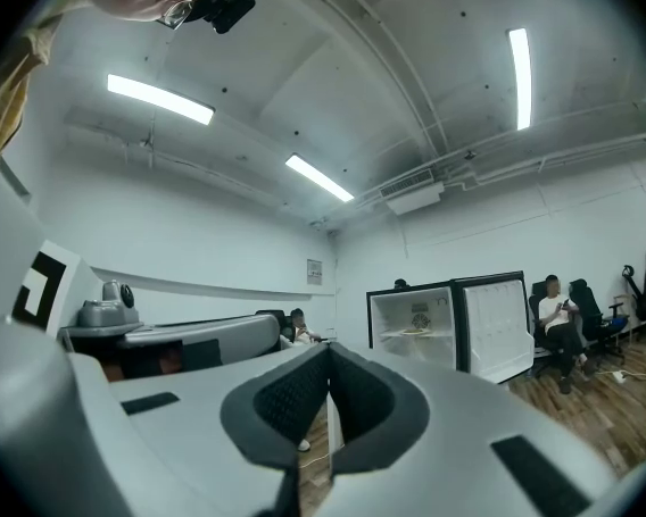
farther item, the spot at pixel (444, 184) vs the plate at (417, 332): the spot at pixel (444, 184)
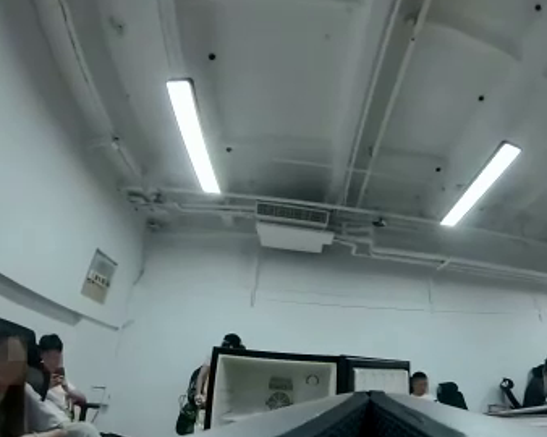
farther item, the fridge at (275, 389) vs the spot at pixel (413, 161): the spot at pixel (413, 161)
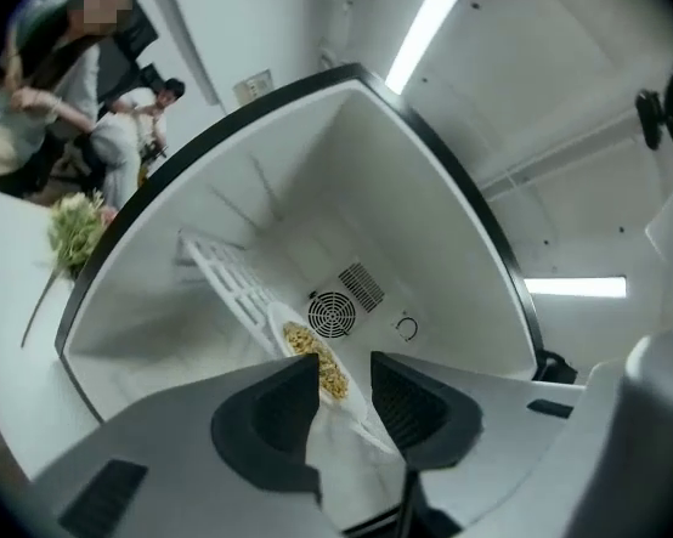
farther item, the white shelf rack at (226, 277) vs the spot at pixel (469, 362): the spot at pixel (469, 362)
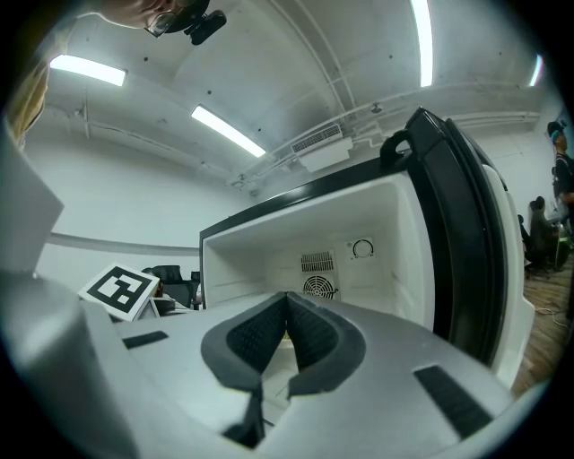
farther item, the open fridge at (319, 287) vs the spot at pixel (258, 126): the spot at pixel (258, 126)
